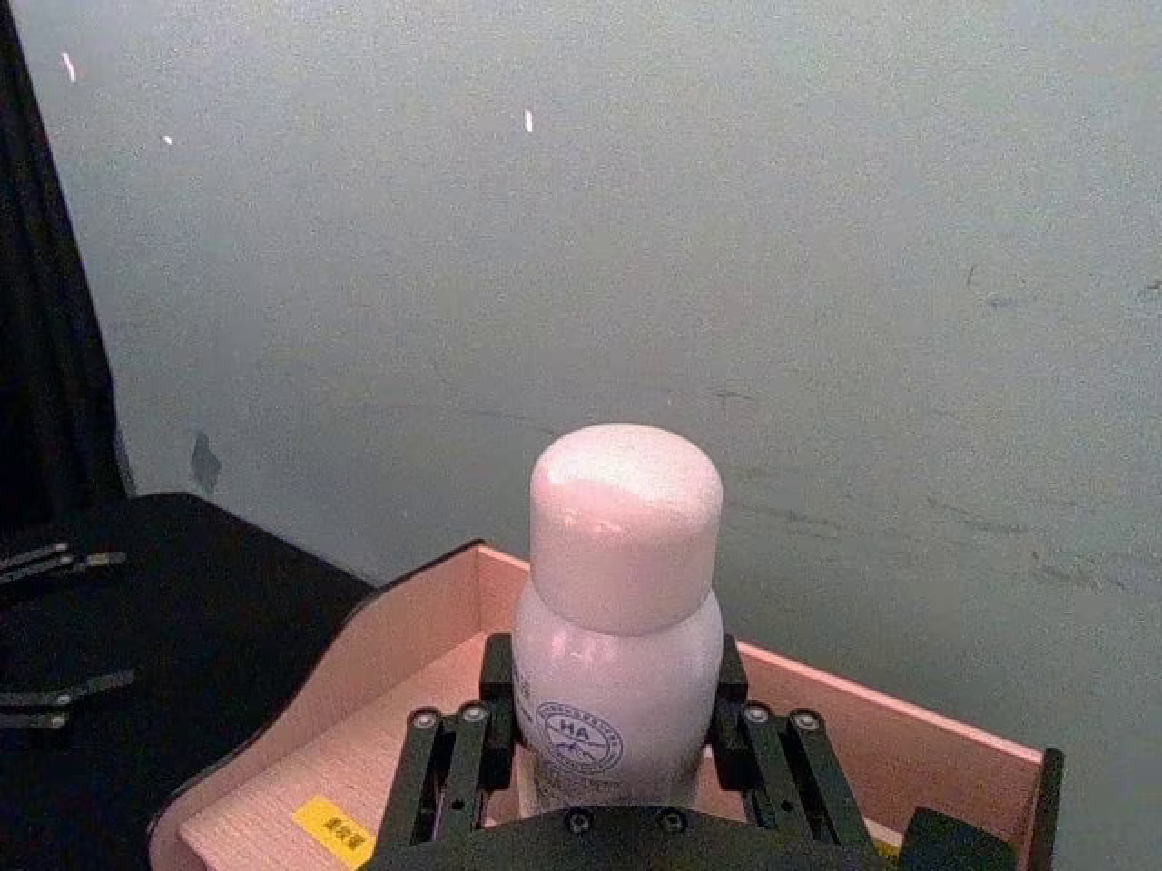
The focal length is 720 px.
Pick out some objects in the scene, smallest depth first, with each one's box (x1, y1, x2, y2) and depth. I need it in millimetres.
1. wooden shelf: [149, 544, 1042, 871]; 370 mm
2. black curtain: [0, 0, 125, 532]; 846 mm

